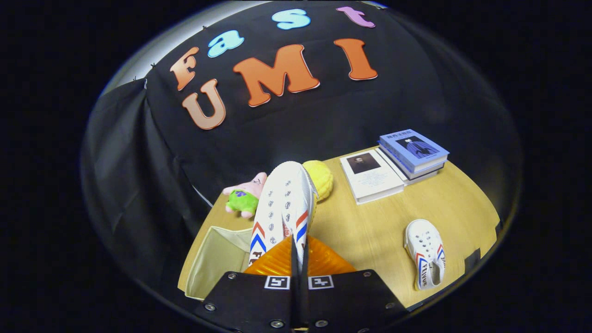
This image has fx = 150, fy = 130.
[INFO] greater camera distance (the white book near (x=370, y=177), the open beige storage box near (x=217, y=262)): the white book
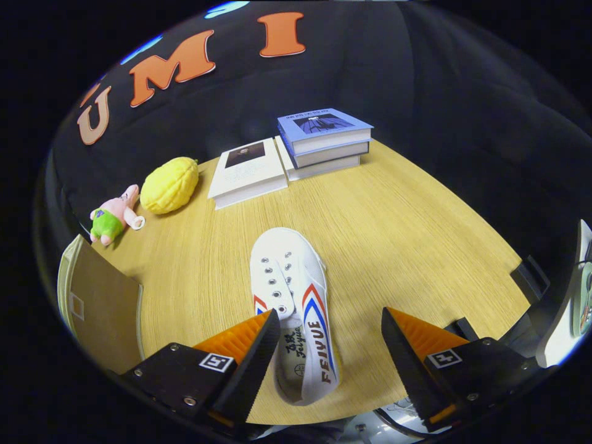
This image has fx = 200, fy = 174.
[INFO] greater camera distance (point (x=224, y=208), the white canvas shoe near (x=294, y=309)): point (x=224, y=208)
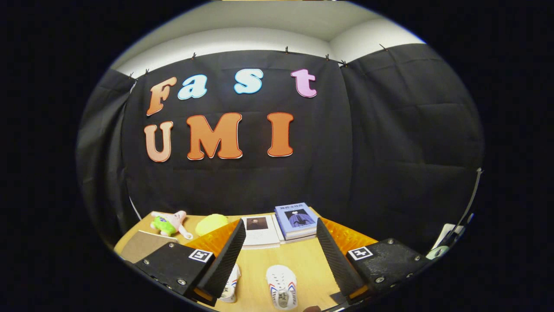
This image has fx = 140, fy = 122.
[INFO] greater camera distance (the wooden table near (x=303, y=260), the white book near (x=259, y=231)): the white book
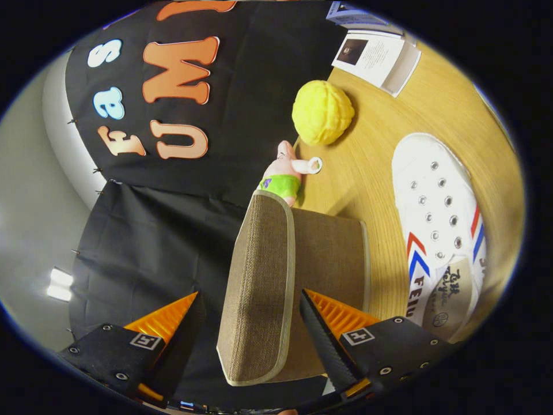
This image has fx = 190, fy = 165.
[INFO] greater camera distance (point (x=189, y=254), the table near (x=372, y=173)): point (x=189, y=254)
